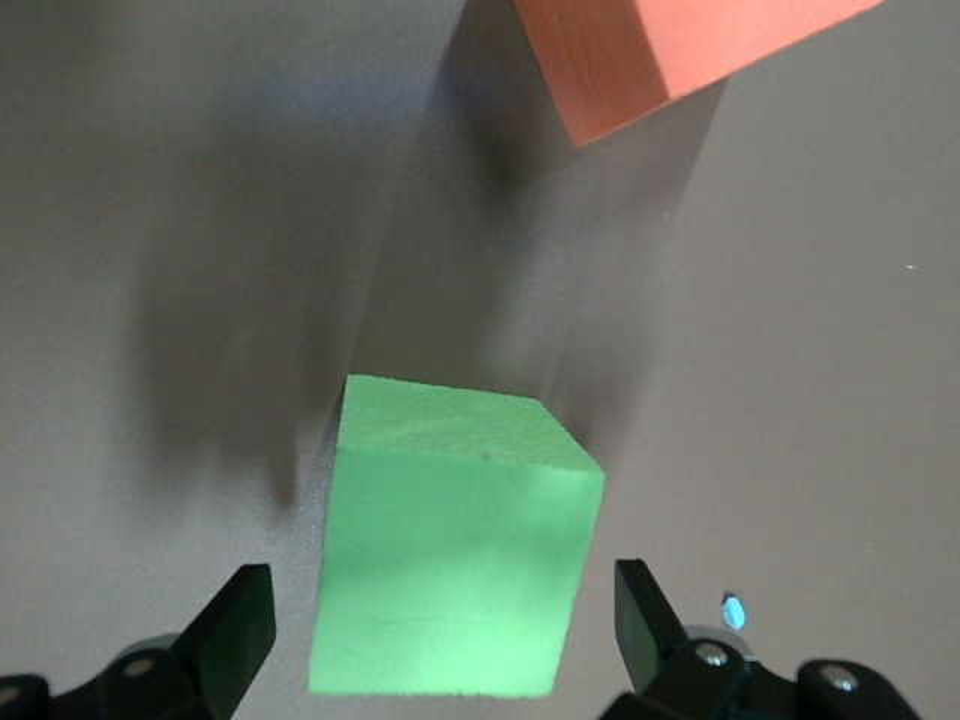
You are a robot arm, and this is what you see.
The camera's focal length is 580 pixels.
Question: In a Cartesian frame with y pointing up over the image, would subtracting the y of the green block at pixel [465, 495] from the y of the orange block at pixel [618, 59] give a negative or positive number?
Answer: Positive.

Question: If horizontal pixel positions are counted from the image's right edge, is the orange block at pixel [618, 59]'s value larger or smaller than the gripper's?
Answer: Smaller.

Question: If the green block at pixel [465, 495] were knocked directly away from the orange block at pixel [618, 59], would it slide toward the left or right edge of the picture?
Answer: Left.

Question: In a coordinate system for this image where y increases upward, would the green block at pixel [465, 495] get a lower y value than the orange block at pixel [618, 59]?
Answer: Yes.

